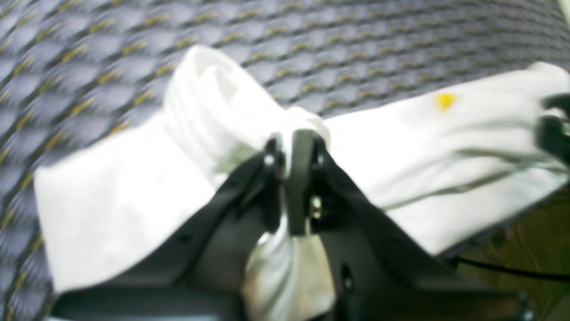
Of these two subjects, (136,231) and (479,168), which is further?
(479,168)

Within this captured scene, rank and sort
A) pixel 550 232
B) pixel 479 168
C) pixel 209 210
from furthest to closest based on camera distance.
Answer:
pixel 550 232
pixel 479 168
pixel 209 210

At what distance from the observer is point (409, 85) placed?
0.779ft

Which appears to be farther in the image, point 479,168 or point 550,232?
point 550,232

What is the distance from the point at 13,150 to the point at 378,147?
266 mm

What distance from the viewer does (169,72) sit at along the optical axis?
187mm

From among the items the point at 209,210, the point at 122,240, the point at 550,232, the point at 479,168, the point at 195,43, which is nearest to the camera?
the point at 209,210

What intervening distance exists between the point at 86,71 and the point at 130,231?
0.12 metres

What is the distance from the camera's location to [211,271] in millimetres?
61

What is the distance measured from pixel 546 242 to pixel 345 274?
171.1cm

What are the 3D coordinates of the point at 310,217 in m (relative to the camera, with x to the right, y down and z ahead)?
(0.009, 0.023, 0.103)

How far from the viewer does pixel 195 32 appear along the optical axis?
197 mm

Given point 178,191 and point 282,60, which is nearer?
point 178,191

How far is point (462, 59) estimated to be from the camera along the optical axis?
0.26 m

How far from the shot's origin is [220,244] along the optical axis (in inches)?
2.67

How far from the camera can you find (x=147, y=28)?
0.618 feet

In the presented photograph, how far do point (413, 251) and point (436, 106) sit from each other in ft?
0.72

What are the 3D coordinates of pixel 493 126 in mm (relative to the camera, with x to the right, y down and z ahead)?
(203, -37, 238)

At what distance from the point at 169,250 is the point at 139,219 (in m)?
0.12

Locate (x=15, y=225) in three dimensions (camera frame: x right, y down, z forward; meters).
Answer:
(-0.174, 0.040, 0.150)

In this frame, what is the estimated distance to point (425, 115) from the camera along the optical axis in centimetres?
23.0

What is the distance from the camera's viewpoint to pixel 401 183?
0.21 meters

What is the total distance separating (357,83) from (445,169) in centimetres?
11.3
